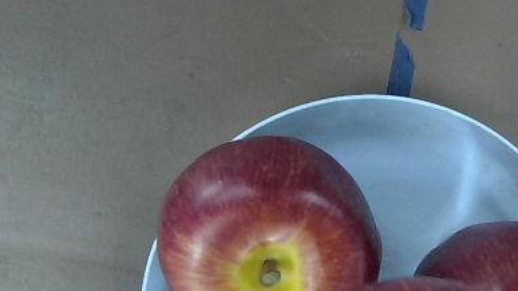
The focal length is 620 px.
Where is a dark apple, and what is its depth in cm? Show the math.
Position in the image: (269, 227)
Edge pixels: (169, 284), (353, 180)
Size in the image = √((353 − 169)² + (284 − 180)²) = 211 px
True size ≈ 6.8 cm
Depth = focal length × true size ÷ size in the image = 620 × 6.8 ÷ 211 = 20.0 cm
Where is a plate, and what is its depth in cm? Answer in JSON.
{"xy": [435, 173], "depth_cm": 25.7}
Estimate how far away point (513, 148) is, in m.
0.24
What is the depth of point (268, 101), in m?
0.26
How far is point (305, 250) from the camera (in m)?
0.19
